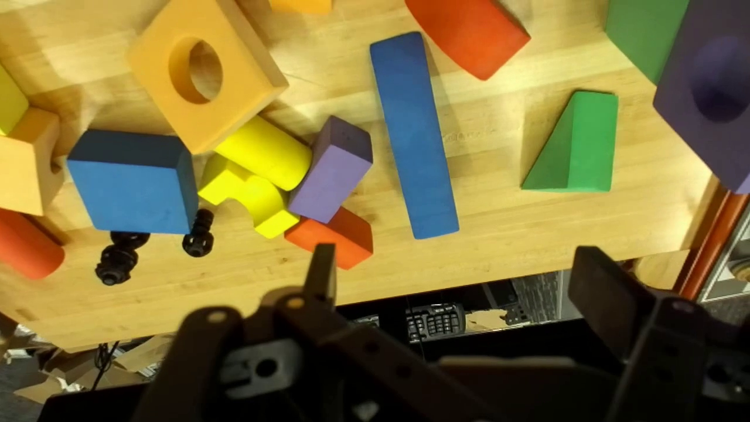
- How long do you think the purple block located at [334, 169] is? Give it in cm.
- 8.3 centimetres
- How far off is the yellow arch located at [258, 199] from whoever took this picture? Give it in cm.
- 35.2 centimetres
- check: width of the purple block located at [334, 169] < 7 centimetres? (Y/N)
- Y
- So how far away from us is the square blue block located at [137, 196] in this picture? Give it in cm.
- 32.7 centimetres
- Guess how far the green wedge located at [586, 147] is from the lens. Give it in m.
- 0.324 metres
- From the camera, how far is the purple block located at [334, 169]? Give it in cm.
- 32.0 centimetres
